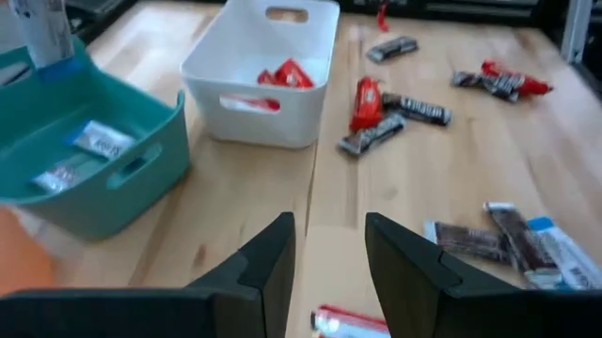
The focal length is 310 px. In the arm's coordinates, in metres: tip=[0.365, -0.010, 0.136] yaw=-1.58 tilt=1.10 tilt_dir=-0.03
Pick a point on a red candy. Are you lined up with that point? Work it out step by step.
Red candy: pixel (348, 322)
Spot straight below the gripper: (310, 334)
Gap right in the picture ≈ 0.026 m
Gap up in the picture ≈ 0.006 m
Picture right, in the arm's axes = (cos(yaw), sin(yaw)) = (cos(-1.58), sin(-1.58)) = (-0.009, -1.000)
Picture up, in the arm's axes = (-sin(yaw), cos(yaw)) = (1.000, -0.009)
Move = gap right × picture right + gap up × picture up = 0.026 × (-0.009, -1.000) + 0.006 × (1.000, -0.009) = (0.006, -0.026) m
Target = tip + move = (0.365, -0.010) + (0.006, -0.026) = (0.371, -0.036) m
Length of the move = √(0.006² + (-0.026)²) = 0.027 m
Lined up (within 0.02 m)? 0.027 ≥ 0.02, so no
